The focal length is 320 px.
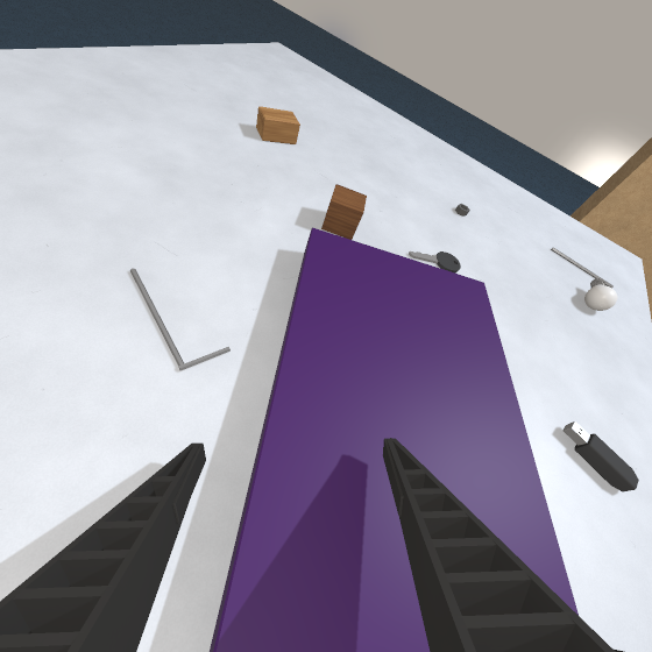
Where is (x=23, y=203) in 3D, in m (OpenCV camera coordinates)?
(-0.188, -0.076, 0.200)

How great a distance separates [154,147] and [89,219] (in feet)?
0.34

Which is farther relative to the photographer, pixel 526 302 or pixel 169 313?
pixel 526 302

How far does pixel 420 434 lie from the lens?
157 millimetres

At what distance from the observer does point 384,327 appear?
0.630 feet

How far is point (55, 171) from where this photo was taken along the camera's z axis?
22.3 centimetres

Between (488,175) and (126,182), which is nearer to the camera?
(126,182)

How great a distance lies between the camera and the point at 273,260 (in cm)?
23.4

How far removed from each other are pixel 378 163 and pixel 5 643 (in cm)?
42.3

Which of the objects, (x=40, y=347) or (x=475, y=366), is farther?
(x=475, y=366)

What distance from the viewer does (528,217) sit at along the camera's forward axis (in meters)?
0.41

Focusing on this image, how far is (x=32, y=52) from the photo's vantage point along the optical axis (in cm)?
30.2

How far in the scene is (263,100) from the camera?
1.271 feet

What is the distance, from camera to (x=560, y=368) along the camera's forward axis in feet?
0.84

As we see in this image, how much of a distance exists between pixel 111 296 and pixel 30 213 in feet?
0.27

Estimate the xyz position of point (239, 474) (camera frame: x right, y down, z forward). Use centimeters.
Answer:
(-4.0, 6.8, 14.7)

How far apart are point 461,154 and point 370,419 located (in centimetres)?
47.4
